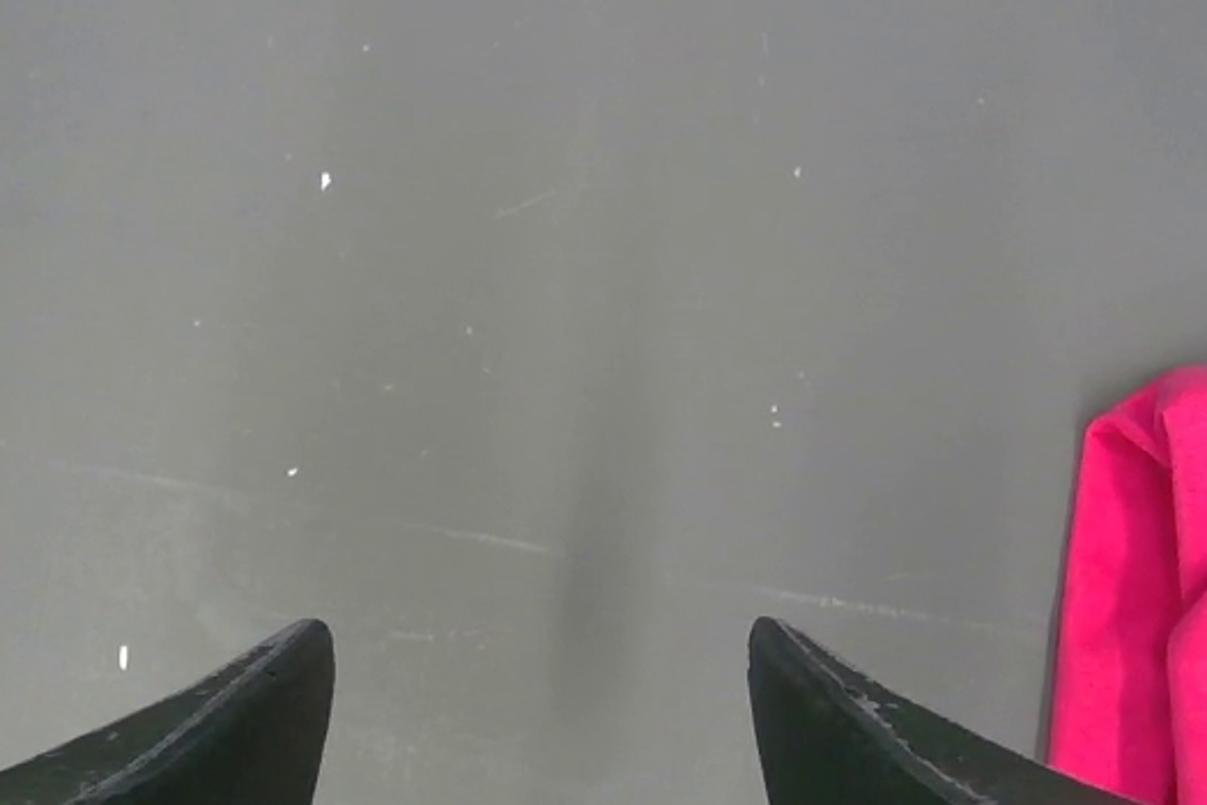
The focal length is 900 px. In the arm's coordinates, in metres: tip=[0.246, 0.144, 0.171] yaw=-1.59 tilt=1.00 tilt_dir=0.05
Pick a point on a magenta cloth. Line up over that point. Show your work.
Magenta cloth: pixel (1194, 576)
Where the gripper would land: (590, 630)
Offset right in the image ≈ 0.179 m
Offset up in the image ≈ 0.016 m
Image right, in the arm's axes = (cos(yaw), sin(yaw)) = (cos(-1.59), sin(-1.59)) = (-0.019, -1.000)
Image up, in the arm's axes = (-sin(yaw), cos(yaw)) = (1.000, -0.019)
Move = offset right × image right + offset up × image up = 0.179 × (-0.019, -1.000) + 0.016 × (1.000, -0.019) = (0.013, -0.179) m
New position = tip + move = (0.246, 0.144) + (0.013, -0.179) = (0.259, -0.035) m
Length of the move = √(0.013² + (-0.179)²) = 0.179 m
Lined up before the move (within 0.02 m)? 0.179 ≥ 0.02, so no
